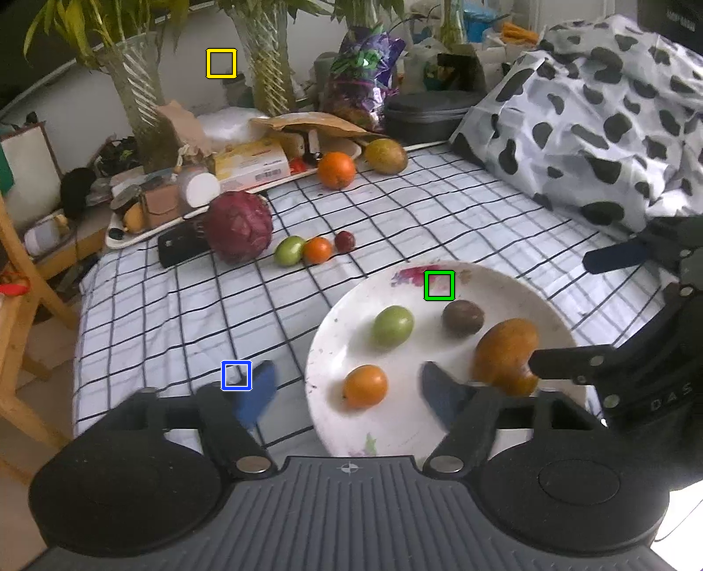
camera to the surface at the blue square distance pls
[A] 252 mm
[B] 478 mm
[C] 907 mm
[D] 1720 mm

A

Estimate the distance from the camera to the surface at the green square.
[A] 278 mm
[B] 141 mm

A

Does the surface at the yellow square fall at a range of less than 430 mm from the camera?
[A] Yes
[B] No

B

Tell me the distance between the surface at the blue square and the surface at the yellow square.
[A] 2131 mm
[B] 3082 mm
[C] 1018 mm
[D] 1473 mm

C

